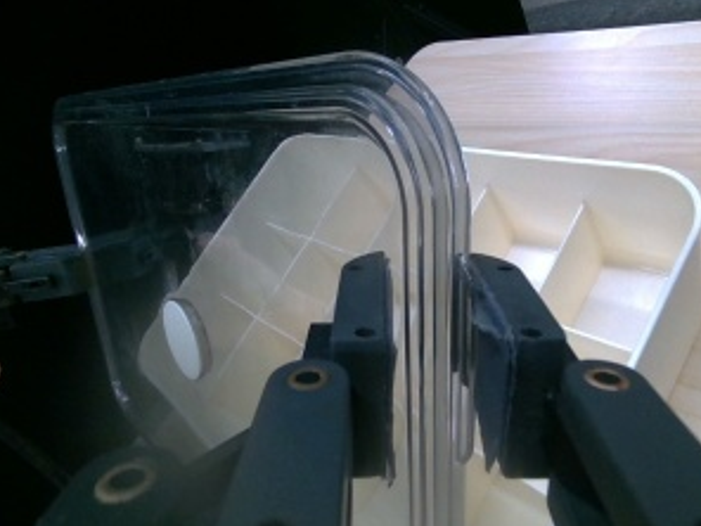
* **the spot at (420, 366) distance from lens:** 101 mm
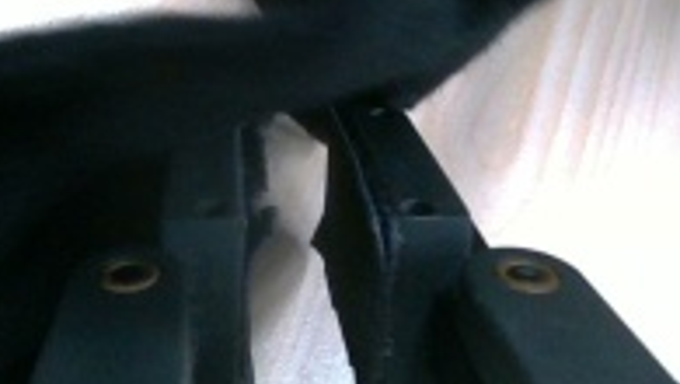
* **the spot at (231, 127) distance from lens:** 94 mm
